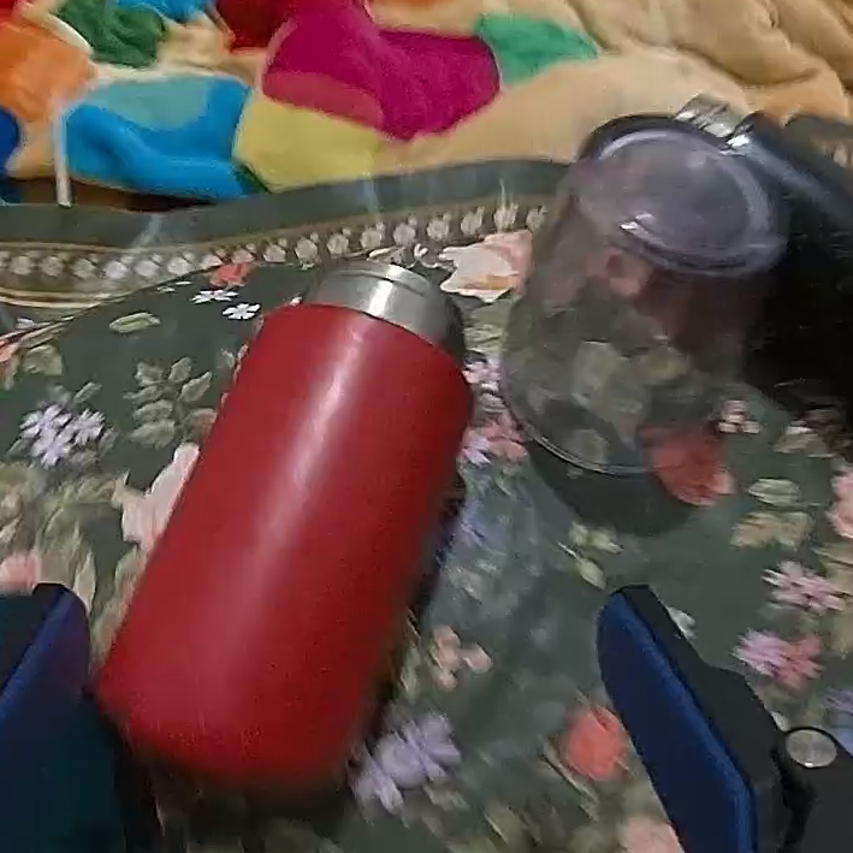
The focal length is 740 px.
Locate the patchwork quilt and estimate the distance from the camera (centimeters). (342, 22), 44.4 centimetres
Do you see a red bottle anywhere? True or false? True
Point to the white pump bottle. Not in frame
